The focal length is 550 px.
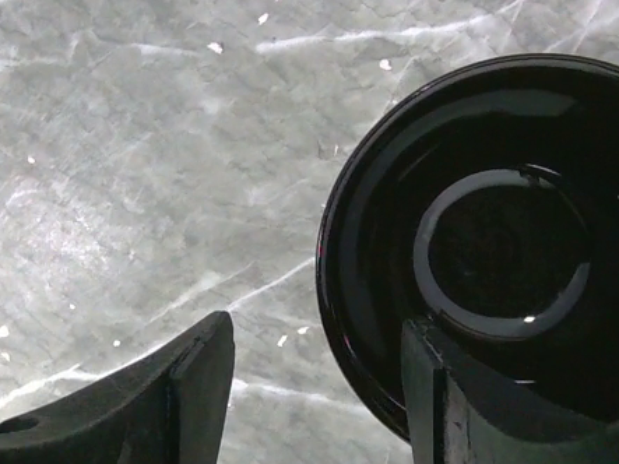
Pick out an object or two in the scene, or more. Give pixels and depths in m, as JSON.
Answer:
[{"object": "black bowl", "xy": [537, 207], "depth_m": 0.178}]

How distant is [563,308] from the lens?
179 millimetres

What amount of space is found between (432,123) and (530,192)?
52 mm

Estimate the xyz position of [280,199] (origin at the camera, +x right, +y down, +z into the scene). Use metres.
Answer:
(-0.011, -0.012, 0.207)

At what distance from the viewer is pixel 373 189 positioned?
15.1cm

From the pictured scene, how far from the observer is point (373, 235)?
16.2cm

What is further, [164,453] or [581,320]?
[581,320]

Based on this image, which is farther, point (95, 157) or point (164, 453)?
point (95, 157)

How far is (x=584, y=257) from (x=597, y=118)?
51mm

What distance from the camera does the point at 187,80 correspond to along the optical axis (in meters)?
0.21

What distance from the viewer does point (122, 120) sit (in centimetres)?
21.3

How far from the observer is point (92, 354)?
0.22m

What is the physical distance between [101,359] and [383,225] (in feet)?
0.43

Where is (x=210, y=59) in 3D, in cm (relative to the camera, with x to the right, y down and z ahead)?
(-3.6, -6.3, 20.6)

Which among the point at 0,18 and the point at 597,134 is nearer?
the point at 597,134

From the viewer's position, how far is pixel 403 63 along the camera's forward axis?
196mm

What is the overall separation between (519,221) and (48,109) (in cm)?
17.9

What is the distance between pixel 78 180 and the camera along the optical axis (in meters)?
0.22
